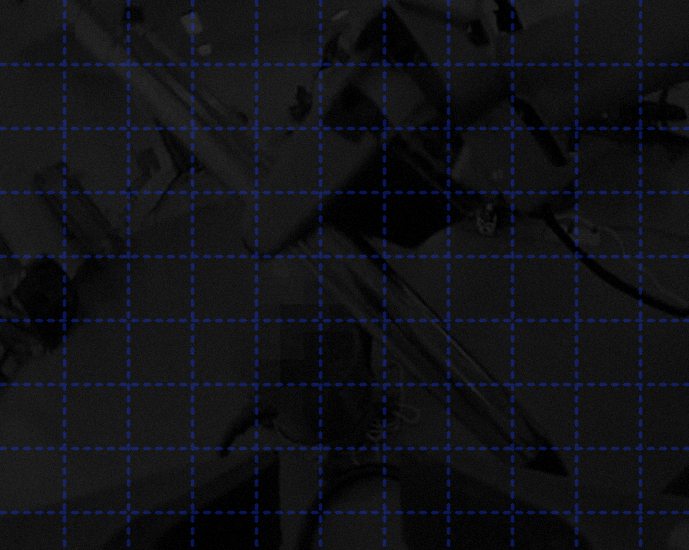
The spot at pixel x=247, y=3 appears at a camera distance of 4.4 meters.
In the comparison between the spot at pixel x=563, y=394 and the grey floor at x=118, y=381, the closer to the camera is the spot at pixel x=563, y=394.
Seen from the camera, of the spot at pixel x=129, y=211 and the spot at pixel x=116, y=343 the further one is the spot at pixel x=129, y=211.
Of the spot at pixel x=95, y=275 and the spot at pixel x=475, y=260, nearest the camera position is the spot at pixel x=475, y=260.
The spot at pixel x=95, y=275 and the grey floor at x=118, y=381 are 1.9 meters apart.
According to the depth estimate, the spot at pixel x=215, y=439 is 1.0 meters from the camera.
